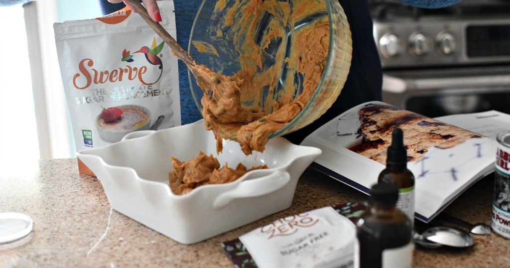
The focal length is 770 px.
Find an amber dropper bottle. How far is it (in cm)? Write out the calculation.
Position in the image: (400, 174)
Endpoints: (394, 129), (411, 224)
Span in the image = √((411 − 394)² + (224 − 129)²) = 97 px
Actual span ≈ 10.3 cm
Depth = focal length × actual span ÷ span in the image = 770 × 10.3 ÷ 97 = 81.8 cm
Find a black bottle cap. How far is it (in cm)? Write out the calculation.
Position in the image: (397, 151)
Endpoints: (396, 170), (398, 127)
Span in the image = √((398 − 396)² + (170 − 127)²) = 43 px
Actual span ≈ 4.5 cm
Depth = focal length × actual span ÷ span in the image = 770 × 4.5 ÷ 43 = 80.6 cm
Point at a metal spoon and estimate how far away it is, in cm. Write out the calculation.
Position in the image: (469, 225)
Endpoints: (440, 214), (491, 232)
Span in the image = √((491 − 440)² + (232 − 214)²) = 54 px
Actual span ≈ 6.2 cm
Depth = focal length × actual span ÷ span in the image = 770 × 6.2 ÷ 54 = 88.4 cm
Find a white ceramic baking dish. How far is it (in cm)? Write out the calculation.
Position in the image: (204, 203)
Endpoints: (96, 175), (296, 183)
Span in the image = √((296 − 96)² + (183 − 175)²) = 200 px
Actual span ≈ 24.1 cm
Depth = focal length × actual span ÷ span in the image = 770 × 24.1 ÷ 200 = 92.8 cm
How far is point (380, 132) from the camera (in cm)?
101.8
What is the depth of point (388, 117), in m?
1.05
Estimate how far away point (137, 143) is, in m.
1.05
